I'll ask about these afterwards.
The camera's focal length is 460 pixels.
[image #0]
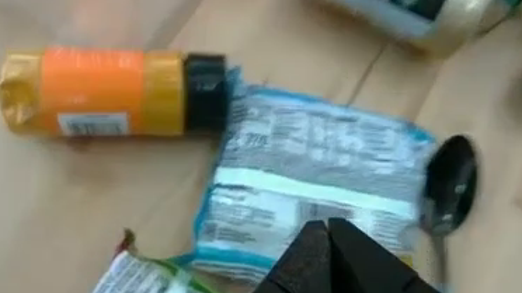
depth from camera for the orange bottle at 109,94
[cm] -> 23.7
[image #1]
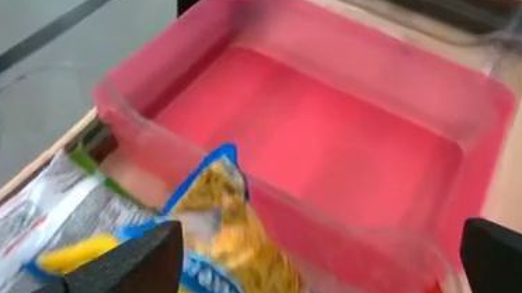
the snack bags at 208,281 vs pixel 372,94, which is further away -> pixel 372,94
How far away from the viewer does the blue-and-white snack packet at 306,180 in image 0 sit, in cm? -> 25.0
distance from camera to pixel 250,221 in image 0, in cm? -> 24.2
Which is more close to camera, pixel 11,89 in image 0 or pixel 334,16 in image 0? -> pixel 11,89 in image 0
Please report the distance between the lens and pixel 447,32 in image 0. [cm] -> 28.9
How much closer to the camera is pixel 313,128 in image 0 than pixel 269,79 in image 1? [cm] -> 14.9
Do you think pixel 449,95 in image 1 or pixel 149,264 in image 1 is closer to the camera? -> pixel 149,264 in image 1
